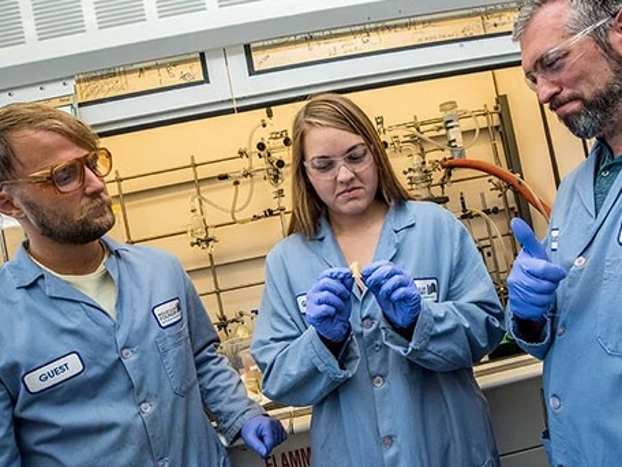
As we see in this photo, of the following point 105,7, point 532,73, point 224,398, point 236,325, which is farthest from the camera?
point 236,325

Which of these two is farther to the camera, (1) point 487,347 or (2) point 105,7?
(2) point 105,7

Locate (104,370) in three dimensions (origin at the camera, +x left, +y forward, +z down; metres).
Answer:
(0.49, 1.18, 0.33)

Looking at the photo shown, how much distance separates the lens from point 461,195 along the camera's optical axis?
328cm

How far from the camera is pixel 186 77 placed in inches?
69.1

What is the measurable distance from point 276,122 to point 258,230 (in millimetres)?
786

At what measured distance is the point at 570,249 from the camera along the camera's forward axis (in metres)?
0.97

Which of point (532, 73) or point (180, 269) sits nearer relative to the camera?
point (532, 73)

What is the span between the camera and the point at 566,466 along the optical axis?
975 millimetres

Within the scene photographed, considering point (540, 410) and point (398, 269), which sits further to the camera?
point (540, 410)

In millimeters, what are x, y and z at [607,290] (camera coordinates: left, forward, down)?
(-563, 861, 108)

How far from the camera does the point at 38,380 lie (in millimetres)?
1139

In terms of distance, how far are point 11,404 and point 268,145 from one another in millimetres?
1642

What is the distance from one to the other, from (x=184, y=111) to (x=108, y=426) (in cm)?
109

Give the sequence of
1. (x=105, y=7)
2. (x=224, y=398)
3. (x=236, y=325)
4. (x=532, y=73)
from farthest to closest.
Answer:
(x=236, y=325), (x=105, y=7), (x=224, y=398), (x=532, y=73)

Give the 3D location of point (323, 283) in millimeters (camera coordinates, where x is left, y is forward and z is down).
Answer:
(-31, 1088, 114)

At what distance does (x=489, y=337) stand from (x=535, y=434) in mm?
729

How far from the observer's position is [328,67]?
172 cm

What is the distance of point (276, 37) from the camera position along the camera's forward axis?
1.71 m

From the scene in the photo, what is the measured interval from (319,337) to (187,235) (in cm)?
238

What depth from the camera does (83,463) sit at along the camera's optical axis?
1149 millimetres

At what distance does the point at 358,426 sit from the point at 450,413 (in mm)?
232

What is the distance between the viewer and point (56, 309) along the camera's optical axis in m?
1.20
